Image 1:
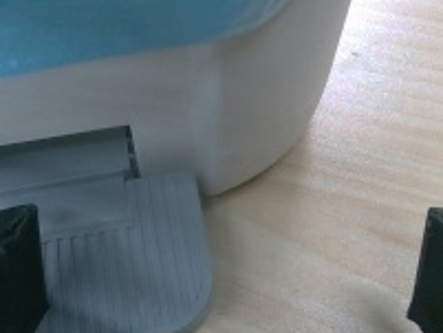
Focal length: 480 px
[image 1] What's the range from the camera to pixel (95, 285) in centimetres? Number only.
9.6

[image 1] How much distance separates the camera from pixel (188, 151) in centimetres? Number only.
11.9

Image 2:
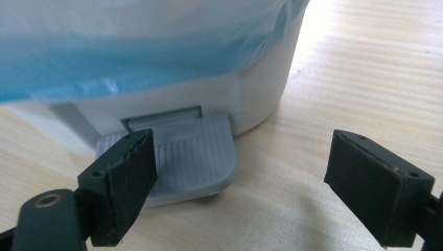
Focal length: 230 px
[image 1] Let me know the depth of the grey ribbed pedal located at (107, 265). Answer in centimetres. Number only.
9.9

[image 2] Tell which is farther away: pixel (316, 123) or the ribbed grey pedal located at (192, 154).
pixel (316, 123)

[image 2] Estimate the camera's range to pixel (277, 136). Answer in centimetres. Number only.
14.1

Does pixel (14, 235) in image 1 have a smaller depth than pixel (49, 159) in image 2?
yes

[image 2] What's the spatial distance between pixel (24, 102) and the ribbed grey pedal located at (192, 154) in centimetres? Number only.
7.1

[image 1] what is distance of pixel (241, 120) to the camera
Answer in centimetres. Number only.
11.4

